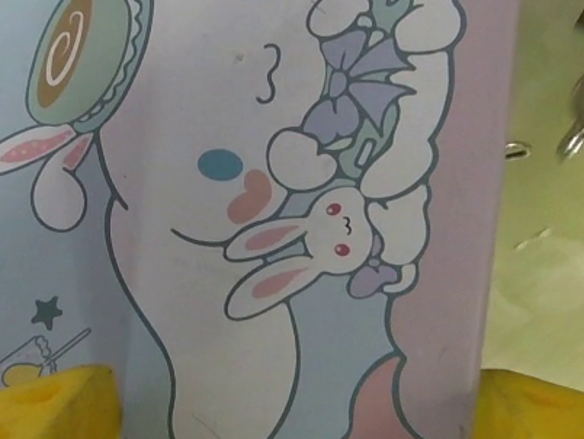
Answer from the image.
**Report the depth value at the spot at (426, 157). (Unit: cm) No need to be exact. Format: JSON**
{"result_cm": 9}

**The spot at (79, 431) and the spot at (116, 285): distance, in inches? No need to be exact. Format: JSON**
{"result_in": 1}

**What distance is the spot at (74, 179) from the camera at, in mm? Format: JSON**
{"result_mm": 105}

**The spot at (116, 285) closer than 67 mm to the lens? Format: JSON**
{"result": false}

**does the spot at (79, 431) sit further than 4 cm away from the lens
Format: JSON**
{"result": true}

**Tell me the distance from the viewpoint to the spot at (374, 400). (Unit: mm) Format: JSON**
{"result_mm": 89}

